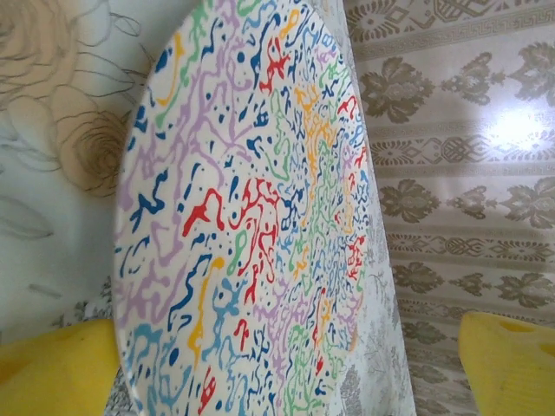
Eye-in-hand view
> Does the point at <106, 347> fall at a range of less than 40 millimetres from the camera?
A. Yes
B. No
B
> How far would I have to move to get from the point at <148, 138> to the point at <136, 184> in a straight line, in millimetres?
15 millimetres
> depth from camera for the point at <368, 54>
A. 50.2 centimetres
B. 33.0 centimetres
B
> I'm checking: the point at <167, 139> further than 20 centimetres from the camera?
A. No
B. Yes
A
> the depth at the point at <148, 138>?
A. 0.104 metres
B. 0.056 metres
A
